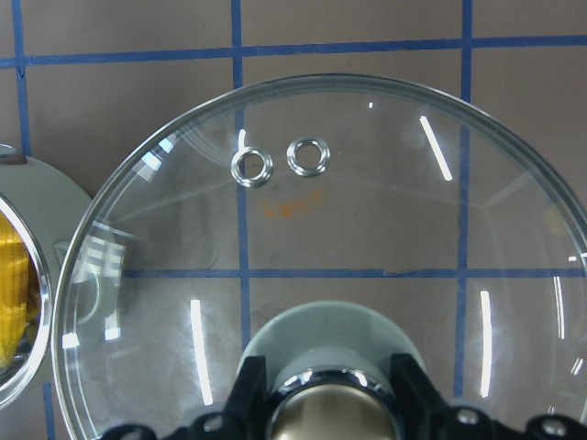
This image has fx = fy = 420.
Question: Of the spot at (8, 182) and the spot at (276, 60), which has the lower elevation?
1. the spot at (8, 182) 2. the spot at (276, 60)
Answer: 2

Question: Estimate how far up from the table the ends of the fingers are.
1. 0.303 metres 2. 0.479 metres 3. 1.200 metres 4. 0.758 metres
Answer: 1

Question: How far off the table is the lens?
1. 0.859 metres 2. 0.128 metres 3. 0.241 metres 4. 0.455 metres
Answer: 4

